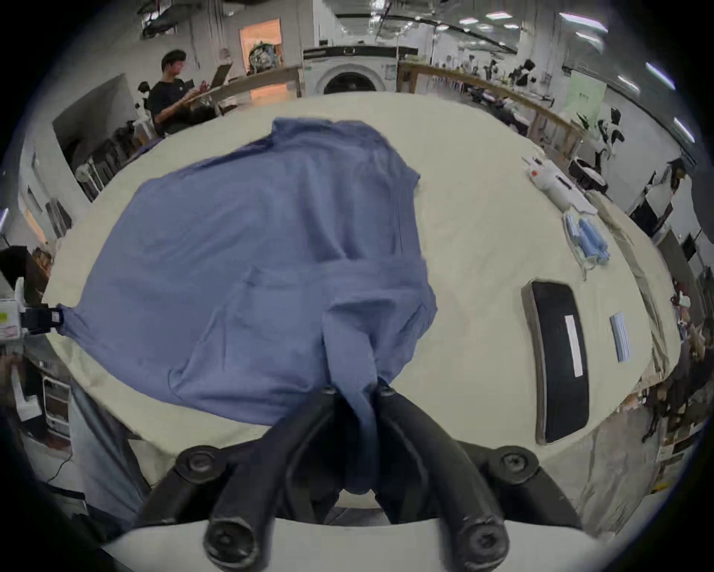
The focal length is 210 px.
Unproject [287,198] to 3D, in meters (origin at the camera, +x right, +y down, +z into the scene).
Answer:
(-0.090, -0.113, 0.250)

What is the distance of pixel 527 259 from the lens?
198 millimetres

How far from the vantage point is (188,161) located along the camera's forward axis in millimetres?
372

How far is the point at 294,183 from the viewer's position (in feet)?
0.865

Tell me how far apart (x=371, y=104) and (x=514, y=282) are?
0.683 m

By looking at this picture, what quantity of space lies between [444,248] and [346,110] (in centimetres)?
54.2

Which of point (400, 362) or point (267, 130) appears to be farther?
point (267, 130)

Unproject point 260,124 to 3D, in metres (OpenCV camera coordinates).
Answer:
(-0.272, -0.456, 0.445)

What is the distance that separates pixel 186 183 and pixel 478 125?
31.59 inches

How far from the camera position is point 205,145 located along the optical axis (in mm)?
416

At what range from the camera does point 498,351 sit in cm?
15.2

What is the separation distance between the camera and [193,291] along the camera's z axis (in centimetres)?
18.9

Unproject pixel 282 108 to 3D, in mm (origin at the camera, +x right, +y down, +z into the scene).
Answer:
(-264, -635, 549)

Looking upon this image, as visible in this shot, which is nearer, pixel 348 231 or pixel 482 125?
pixel 348 231

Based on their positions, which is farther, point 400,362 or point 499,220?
point 499,220

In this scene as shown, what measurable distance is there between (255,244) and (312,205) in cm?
8.0

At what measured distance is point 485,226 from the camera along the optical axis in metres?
0.223

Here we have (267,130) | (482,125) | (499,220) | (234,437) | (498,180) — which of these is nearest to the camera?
(234,437)

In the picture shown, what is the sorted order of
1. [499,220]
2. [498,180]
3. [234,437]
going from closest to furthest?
[234,437]
[499,220]
[498,180]

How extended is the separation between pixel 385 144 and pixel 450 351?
32.3cm

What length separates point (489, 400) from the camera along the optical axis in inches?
5.26

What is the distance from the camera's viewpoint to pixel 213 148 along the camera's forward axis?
0.389 metres

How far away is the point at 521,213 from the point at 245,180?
1.415 ft
